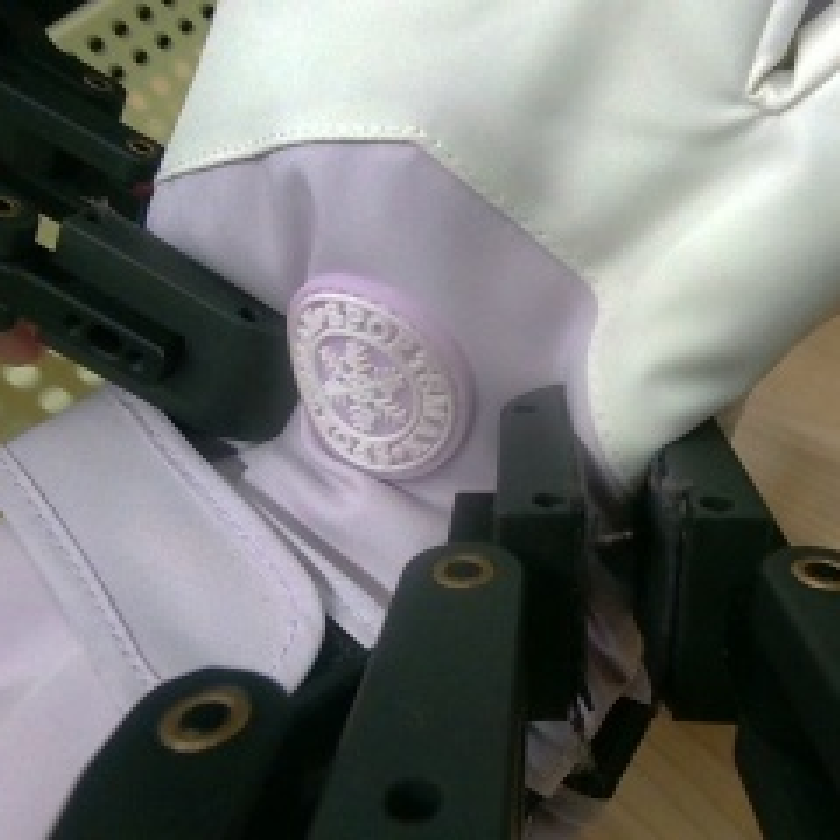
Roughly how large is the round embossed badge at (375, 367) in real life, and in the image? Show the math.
Actual size ≈ 2.9 cm
Edges: (330, 276), (427, 470)
Size in pixels = √((427 - 330)² + (470 - 276)²) = 217 px
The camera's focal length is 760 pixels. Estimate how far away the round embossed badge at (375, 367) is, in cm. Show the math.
Distance from the camera = focal length · actual size / size in pixels = 760 · 2.9 / 217 = 10.2 cm
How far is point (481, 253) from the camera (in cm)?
9.3
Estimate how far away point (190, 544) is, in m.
0.102
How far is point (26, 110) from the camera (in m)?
0.138
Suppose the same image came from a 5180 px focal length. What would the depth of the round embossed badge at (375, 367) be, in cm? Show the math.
Distance from the camera = focal length · actual size / size in pixels = 5180 · 2.9 / 217 = 69.2 cm
